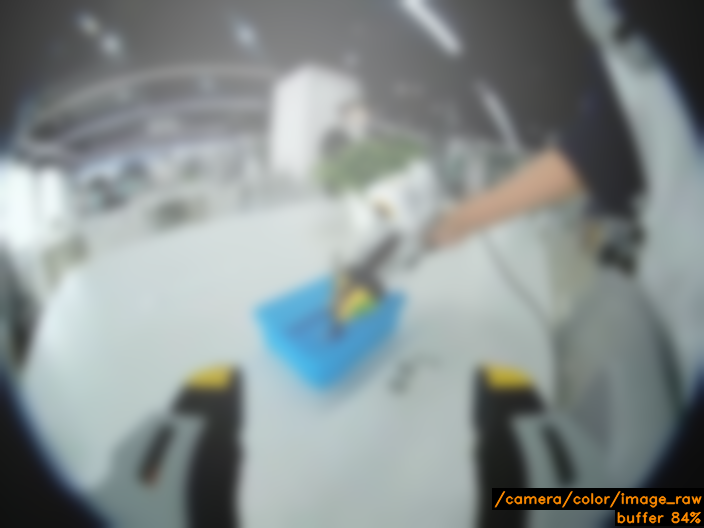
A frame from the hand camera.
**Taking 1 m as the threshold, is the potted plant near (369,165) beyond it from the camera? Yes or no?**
No.

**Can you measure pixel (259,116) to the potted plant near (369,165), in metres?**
5.57 m.

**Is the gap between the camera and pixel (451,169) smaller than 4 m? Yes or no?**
Yes.

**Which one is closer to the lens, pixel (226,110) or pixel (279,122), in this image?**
Pixel (279,122).

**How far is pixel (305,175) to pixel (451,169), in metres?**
2.00 m.

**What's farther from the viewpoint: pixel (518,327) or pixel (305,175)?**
Pixel (305,175).

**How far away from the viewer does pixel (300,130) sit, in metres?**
2.81 m.

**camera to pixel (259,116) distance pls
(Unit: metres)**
4.41 m.

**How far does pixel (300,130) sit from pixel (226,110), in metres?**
2.94 m.

